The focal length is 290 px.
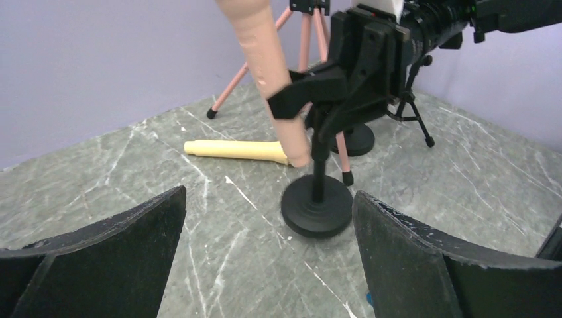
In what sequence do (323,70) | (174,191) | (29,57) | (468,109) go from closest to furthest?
(174,191), (323,70), (29,57), (468,109)

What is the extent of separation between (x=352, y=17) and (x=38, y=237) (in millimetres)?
535

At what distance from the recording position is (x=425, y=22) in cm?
28.0

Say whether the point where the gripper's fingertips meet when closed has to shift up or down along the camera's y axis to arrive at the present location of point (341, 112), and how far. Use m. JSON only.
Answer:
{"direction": "up", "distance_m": 0.068}

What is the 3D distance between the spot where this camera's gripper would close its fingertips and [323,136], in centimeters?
17.3

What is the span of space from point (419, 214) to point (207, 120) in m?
0.48

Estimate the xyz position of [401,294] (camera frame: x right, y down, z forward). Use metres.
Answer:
(0.038, 0.042, 0.089)

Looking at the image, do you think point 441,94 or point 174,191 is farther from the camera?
point 441,94

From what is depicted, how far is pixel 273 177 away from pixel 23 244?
401mm

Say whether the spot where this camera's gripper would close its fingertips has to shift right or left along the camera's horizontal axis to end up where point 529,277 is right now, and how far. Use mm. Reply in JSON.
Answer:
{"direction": "right", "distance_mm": 46}

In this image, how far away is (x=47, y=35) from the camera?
1.593 ft

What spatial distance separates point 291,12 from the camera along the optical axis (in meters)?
0.49

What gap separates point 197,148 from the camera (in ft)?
1.83

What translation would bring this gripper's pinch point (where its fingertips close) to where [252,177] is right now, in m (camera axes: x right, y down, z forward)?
(-0.047, 0.014, 0.388)

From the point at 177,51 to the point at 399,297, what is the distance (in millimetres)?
676

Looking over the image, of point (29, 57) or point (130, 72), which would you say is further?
point (130, 72)

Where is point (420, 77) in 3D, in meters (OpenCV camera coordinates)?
(0.406, -0.242, 0.824)

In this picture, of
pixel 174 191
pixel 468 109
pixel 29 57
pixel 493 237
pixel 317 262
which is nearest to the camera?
pixel 174 191

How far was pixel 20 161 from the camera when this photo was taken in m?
0.55

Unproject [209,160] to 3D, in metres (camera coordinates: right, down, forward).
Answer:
(-0.141, 0.000, 0.569)

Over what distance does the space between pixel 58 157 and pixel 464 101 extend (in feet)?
3.15

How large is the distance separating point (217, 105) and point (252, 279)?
39.5cm

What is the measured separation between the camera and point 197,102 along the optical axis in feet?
2.37

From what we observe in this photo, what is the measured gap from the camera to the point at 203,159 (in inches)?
22.45

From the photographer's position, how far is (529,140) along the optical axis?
638mm

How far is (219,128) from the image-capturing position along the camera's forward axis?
647 millimetres

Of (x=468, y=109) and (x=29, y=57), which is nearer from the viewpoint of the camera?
(x=29, y=57)
